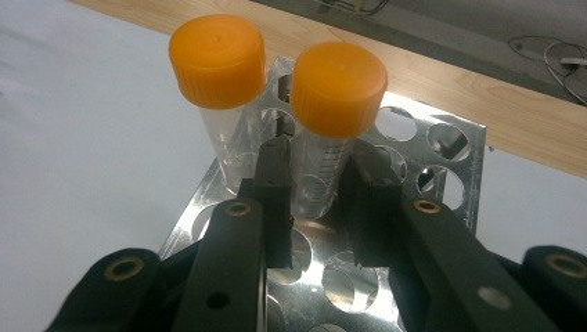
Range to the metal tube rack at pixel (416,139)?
approx. 0.126 meters
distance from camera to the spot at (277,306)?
approx. 0.092 meters
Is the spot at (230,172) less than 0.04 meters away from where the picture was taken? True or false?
false
